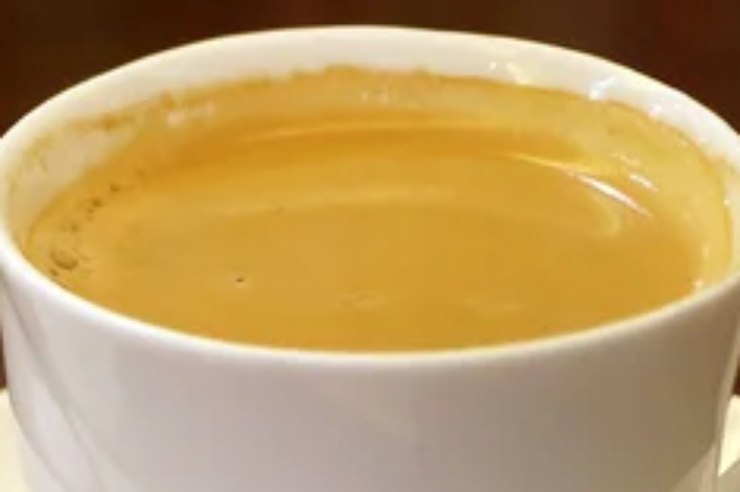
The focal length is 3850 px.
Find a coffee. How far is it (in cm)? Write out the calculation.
Pixel: (384, 211)
Endpoints: (20, 236), (722, 211)
Size in the image = sqrt((722 - 20)^2 + (236 - 211)^2) = 702 px
True size ≈ 8.8 cm
Distance = focal length * true size / size in the image = 3850 * 8.8 / 702 = 48.3 cm
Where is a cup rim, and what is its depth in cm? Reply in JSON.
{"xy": [346, 42], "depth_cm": 50.9}
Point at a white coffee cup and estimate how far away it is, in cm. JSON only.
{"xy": [409, 462], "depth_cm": 41.5}
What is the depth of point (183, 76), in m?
0.500
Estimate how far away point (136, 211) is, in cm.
48.5
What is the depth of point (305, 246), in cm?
47.3
